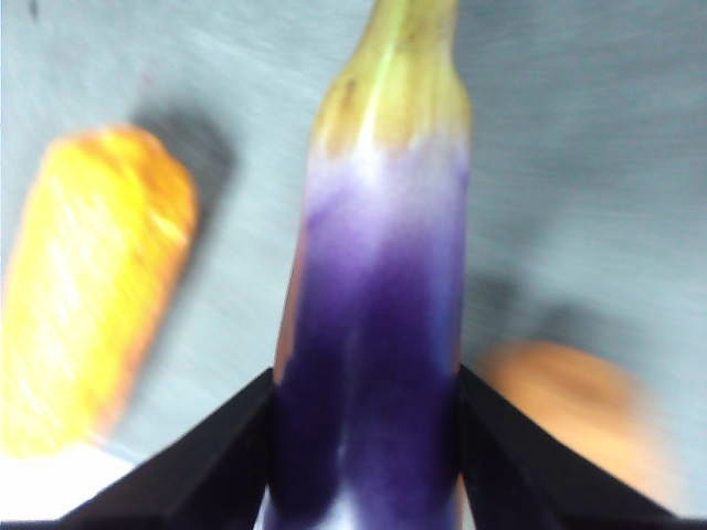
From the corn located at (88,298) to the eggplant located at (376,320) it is 10.8 cm.
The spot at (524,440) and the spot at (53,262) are 13.6 cm apart.
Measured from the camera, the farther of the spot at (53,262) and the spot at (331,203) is the spot at (53,262).
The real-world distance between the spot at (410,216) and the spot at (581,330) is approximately 13.0 cm.
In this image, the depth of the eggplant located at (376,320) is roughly 8.4 cm.
